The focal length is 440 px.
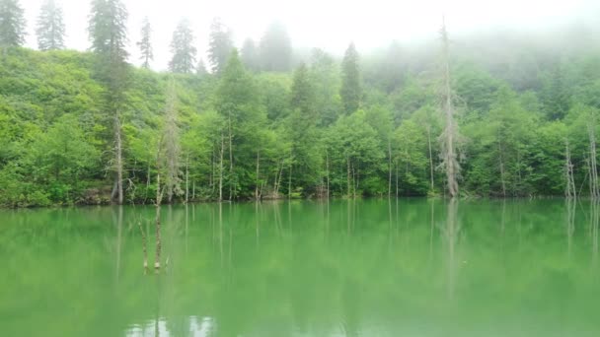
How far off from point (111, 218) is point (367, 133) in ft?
101

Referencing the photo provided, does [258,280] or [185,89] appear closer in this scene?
[258,280]

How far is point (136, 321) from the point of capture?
6.58 m

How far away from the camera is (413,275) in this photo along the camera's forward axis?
9453mm

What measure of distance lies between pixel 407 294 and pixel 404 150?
42480mm

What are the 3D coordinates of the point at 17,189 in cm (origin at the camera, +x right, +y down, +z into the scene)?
(-1825, 137, 2811)

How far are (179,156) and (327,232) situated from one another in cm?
1948

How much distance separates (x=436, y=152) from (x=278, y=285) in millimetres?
45589

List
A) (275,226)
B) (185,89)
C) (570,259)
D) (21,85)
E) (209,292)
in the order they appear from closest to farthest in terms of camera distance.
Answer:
1. (209,292)
2. (570,259)
3. (275,226)
4. (21,85)
5. (185,89)

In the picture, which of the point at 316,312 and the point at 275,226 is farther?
the point at 275,226

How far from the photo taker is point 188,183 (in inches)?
1447

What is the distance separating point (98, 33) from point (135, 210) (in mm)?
22578

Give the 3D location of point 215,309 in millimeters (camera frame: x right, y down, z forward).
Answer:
(-1381, 2317, 7125)

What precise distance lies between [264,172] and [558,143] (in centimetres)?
3259

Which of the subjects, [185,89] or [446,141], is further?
[185,89]

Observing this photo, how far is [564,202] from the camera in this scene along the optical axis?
38.5 m

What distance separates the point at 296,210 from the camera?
2909 centimetres

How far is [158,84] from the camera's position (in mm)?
51812

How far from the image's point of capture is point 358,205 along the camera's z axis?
116 ft

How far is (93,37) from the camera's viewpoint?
42.9 metres

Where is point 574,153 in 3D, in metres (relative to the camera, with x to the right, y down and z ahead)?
(30.20, -1.68, 47.84)

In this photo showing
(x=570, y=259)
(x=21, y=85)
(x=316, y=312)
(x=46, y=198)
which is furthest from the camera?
(x=21, y=85)

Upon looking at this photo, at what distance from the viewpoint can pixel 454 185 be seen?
134 ft
